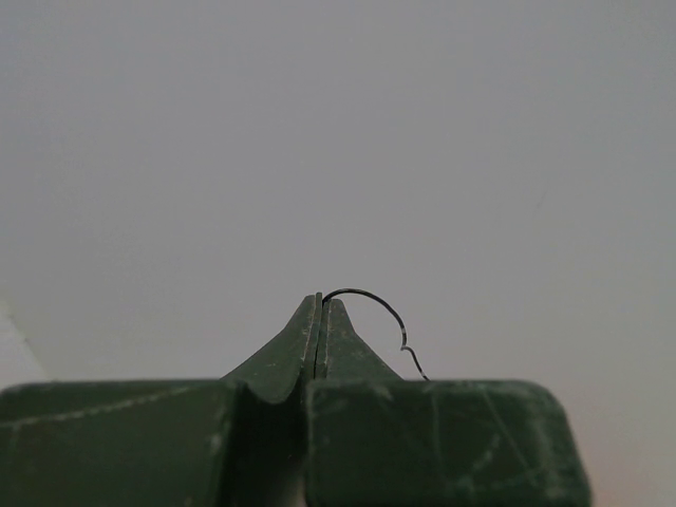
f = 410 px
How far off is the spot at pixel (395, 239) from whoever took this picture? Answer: 10.0 inches
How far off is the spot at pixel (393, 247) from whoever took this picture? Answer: 10.1 inches
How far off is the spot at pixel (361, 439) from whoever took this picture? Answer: 1.2 inches
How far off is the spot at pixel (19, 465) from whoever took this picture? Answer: 1.2 inches
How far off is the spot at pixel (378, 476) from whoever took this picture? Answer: 1.2 inches
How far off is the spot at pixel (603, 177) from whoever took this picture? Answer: 9.7 inches
